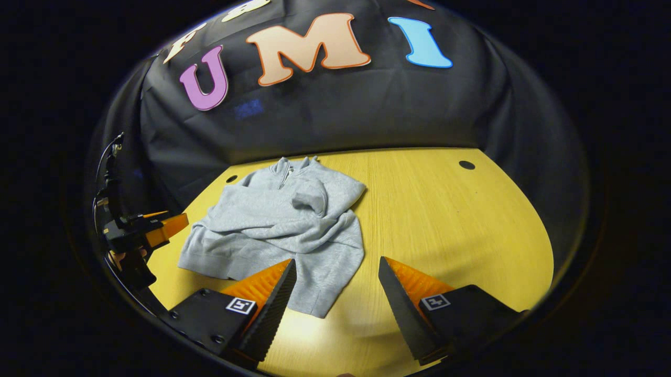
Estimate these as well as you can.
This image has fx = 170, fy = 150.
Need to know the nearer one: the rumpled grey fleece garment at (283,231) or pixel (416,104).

That would be the rumpled grey fleece garment at (283,231).

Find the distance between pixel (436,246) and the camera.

About 23.1 cm from the camera.

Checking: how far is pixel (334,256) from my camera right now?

Estimated at 25.6 cm.

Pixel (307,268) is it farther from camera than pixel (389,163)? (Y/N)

N

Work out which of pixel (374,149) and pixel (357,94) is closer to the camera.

Looks like pixel (357,94).

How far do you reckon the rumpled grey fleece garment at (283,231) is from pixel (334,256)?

Just about 9.8 cm.

